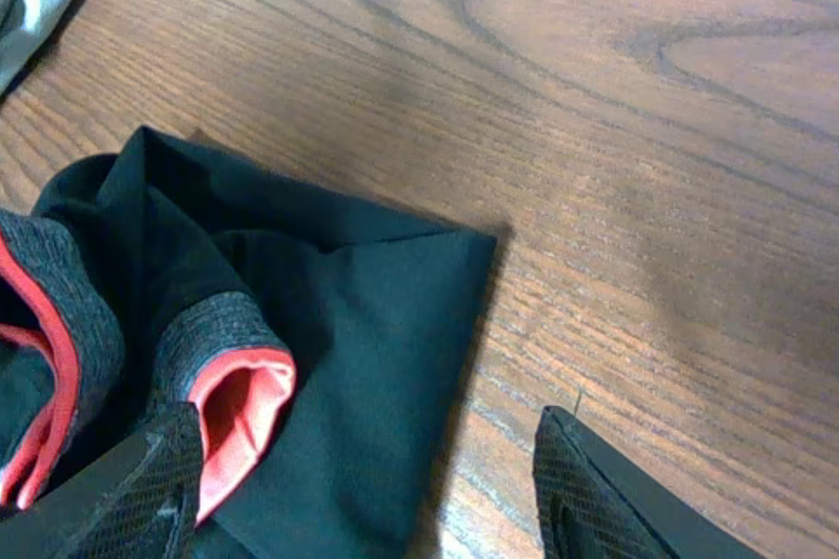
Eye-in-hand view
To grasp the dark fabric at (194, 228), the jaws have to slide left.
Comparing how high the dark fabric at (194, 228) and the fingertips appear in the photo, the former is higher.
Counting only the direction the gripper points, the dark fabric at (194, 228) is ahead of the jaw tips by 18.2 cm.
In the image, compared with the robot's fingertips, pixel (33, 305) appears higher.
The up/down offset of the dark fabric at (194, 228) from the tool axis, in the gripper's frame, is 3.8 cm down.
